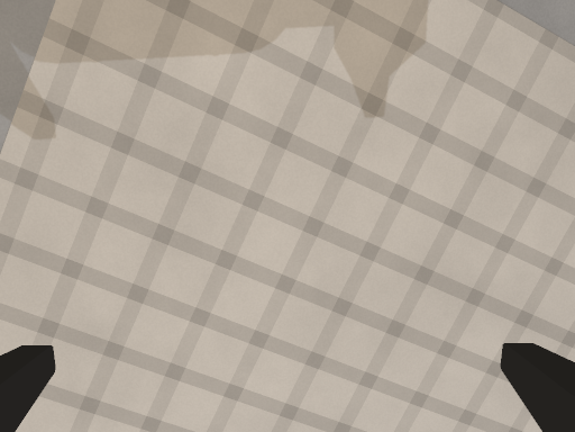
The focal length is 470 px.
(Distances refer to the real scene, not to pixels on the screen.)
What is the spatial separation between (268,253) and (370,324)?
5.3 centimetres

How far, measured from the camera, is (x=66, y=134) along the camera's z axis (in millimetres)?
165

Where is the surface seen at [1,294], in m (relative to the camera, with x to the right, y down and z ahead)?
(-0.107, 0.029, 0.174)

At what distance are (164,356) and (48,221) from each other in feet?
0.224

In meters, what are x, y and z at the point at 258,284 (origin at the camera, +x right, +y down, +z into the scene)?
(-0.011, 0.027, 0.185)

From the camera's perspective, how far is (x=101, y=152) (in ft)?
0.550

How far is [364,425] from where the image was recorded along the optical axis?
0.671 feet

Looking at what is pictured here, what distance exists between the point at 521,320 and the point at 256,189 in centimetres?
12.9

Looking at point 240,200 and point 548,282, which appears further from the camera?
point 548,282

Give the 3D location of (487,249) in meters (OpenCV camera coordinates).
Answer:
(0.083, 0.014, 0.193)

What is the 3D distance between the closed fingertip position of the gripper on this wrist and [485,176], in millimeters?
124

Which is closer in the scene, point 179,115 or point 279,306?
point 179,115

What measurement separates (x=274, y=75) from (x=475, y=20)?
0.255ft

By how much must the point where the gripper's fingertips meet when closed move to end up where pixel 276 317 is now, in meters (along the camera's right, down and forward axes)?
(-0.003, 0.009, 0.083)

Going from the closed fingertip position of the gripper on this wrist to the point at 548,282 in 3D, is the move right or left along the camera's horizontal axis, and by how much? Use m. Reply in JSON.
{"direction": "right", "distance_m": 0.114}

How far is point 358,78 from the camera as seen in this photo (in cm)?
17.2

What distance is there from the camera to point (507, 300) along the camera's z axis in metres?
0.199

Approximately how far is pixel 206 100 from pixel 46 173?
0.206ft

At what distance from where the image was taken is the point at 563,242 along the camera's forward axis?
197mm

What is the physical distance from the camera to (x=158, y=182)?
172mm

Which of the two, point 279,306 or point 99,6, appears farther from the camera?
point 279,306

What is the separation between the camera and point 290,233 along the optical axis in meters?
0.182

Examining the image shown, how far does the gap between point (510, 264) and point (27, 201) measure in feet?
0.628

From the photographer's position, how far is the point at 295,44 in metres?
0.167
